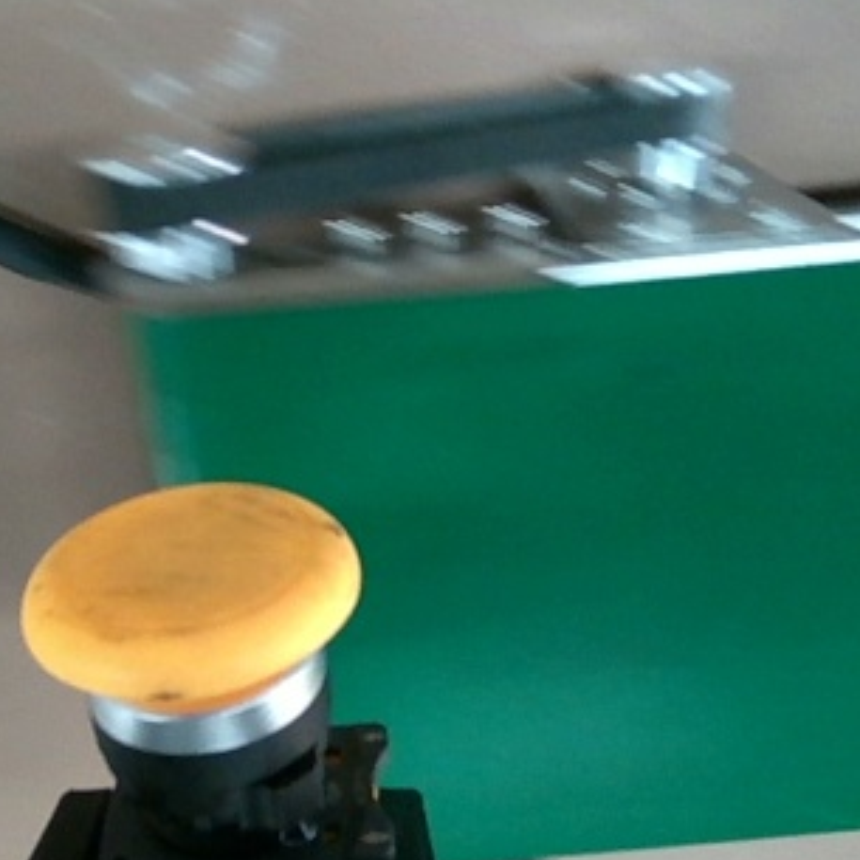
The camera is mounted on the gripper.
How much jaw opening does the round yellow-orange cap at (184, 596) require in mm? Probably around 37 millimeters.
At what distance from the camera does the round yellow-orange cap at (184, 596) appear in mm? 119 millimeters.
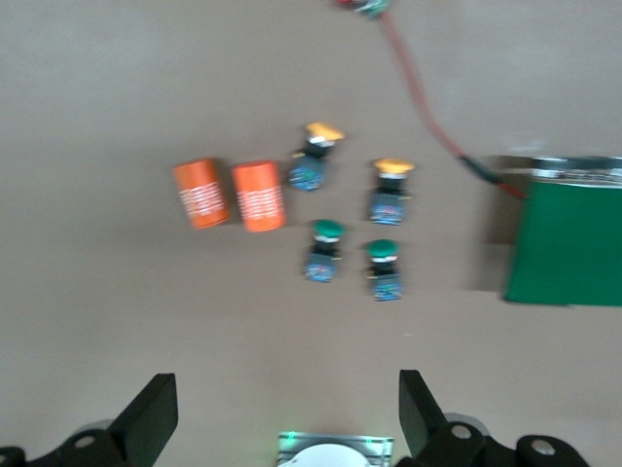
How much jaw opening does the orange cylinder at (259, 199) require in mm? Probably around 53 millimeters.
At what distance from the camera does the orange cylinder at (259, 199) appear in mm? 452 millimeters.
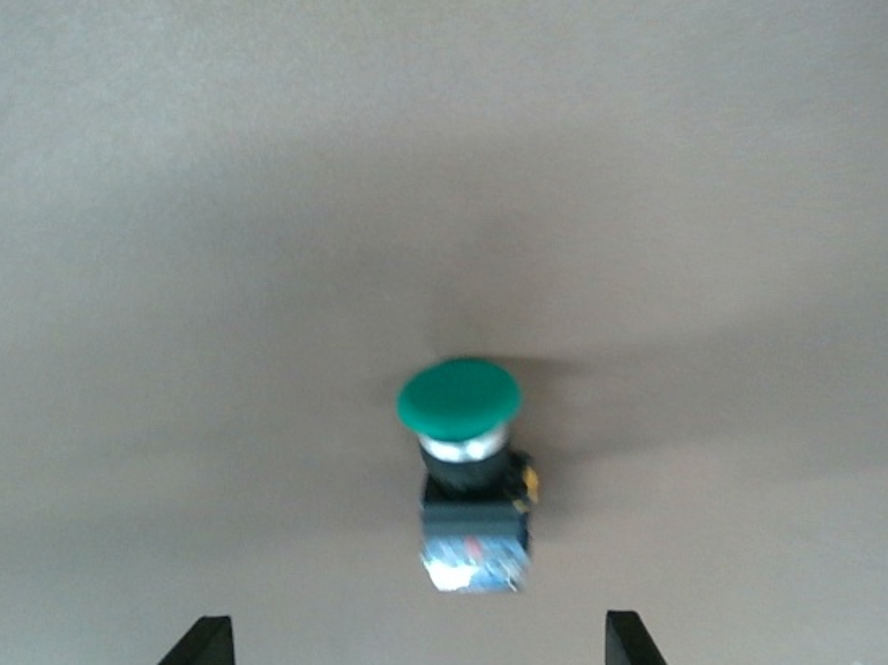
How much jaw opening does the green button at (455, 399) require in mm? Probably around 36 millimeters.
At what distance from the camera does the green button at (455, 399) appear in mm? 190 millimeters.
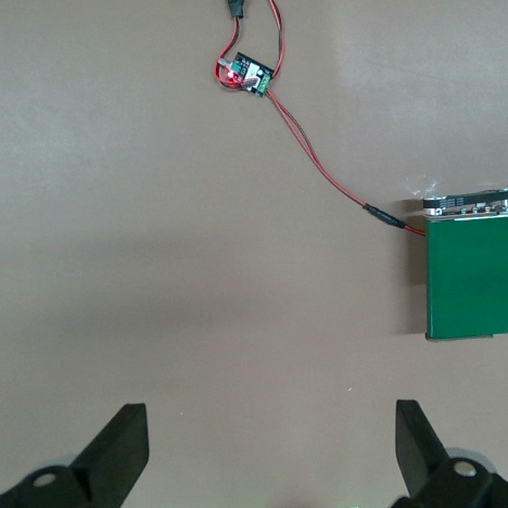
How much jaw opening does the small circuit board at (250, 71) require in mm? Probably around 33 millimeters.
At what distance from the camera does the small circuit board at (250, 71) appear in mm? 504 millimeters.
